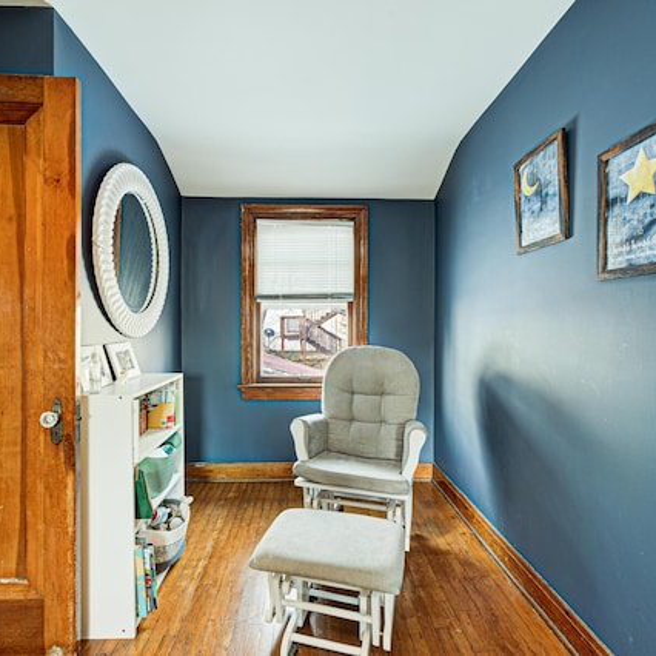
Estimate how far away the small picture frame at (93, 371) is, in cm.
205.3
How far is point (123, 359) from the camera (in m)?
2.371
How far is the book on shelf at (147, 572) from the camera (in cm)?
190.4
